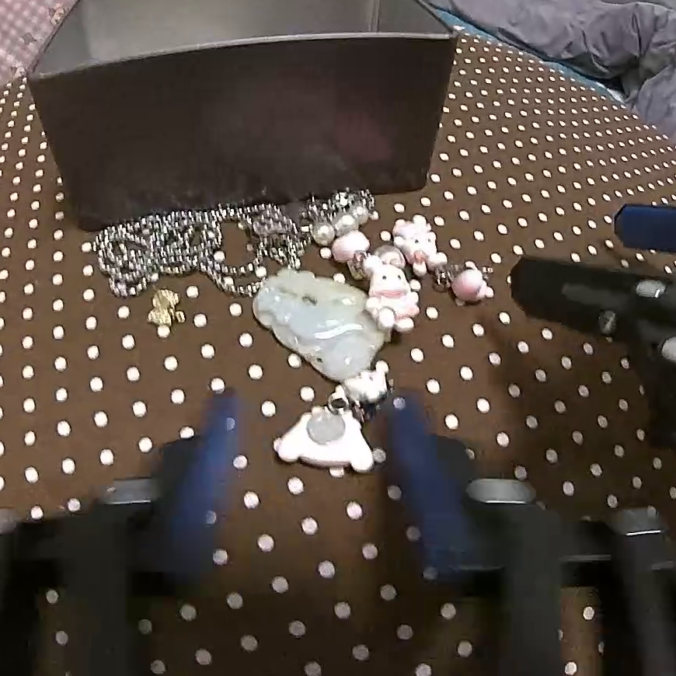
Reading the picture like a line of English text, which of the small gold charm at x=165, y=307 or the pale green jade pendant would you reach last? the pale green jade pendant
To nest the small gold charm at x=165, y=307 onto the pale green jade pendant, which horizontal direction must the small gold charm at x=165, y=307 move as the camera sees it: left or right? right
